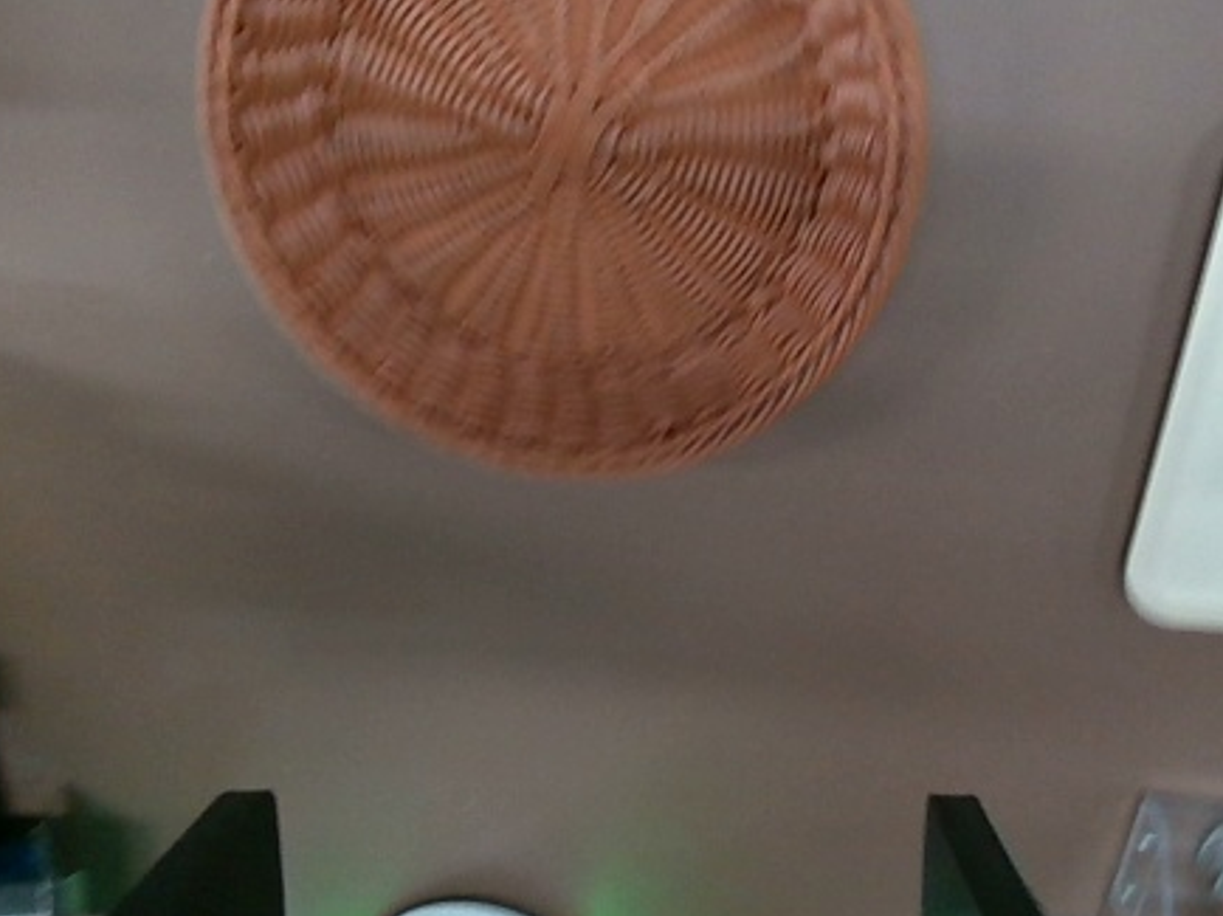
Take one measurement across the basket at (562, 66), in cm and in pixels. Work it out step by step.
Real span: about 28.8 cm
Opposite edges: (204, 122), (922, 122)
Span in pixels = 922 - 204 = 718 px
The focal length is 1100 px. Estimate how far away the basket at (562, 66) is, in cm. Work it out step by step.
Depth = focal length * real span / span in pixels = 1100 * 28.8 / 718 = 44.1 cm
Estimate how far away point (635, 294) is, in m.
0.507
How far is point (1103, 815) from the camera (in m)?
0.648
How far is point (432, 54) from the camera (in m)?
0.470
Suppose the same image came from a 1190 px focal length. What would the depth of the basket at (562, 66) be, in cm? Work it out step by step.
Depth = focal length * real span / span in pixels = 1190 * 28.8 / 718 = 47.7 cm
